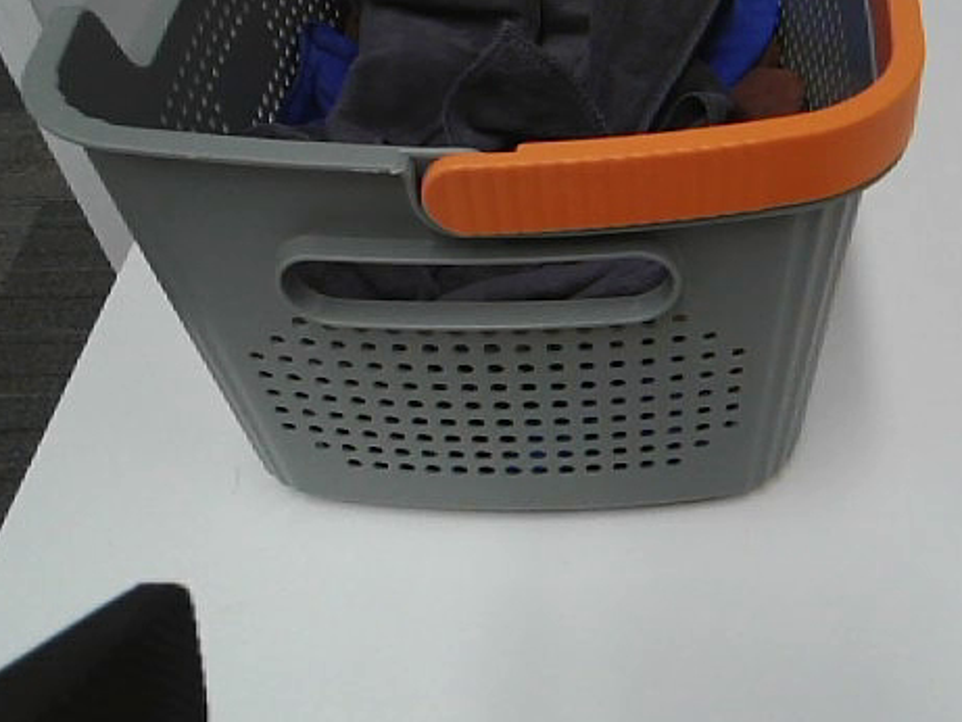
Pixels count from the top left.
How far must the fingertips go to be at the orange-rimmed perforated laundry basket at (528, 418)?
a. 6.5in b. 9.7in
b
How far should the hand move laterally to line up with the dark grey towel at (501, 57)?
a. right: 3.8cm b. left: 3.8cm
b
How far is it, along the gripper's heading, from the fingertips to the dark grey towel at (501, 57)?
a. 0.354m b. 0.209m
a
